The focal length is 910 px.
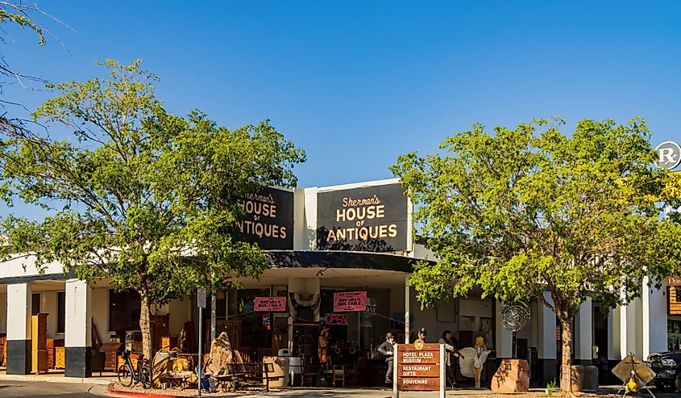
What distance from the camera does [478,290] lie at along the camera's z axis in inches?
1262

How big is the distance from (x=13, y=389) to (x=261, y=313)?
876 cm

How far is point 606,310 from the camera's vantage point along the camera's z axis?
2269 centimetres

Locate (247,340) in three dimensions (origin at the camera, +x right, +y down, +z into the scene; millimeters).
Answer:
(-3085, 4654, 29969)

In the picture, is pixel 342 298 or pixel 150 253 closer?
pixel 150 253

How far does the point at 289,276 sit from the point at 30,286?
878 cm

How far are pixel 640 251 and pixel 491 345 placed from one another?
42.5 ft

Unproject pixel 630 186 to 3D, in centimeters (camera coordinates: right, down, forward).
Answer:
(661, -29, 2070)

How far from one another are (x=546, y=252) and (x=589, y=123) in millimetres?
3180

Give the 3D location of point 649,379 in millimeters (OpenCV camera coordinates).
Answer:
(6766, 3940, 19906)

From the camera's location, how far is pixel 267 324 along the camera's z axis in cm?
2931

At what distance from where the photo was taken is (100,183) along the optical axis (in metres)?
21.4

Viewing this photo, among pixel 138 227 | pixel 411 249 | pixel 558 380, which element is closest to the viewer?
pixel 138 227

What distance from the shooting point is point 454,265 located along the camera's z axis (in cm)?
2291

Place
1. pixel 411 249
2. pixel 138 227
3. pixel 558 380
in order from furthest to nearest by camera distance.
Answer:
pixel 558 380, pixel 411 249, pixel 138 227

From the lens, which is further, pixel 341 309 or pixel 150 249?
pixel 341 309

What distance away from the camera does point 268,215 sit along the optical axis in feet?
91.8

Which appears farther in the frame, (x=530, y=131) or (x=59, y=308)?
(x=59, y=308)

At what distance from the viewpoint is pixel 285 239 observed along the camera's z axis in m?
28.5

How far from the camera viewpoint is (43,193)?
22016 mm

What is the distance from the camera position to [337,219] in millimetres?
28234

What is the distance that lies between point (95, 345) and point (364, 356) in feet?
35.8

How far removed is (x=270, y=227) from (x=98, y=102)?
7.56 meters
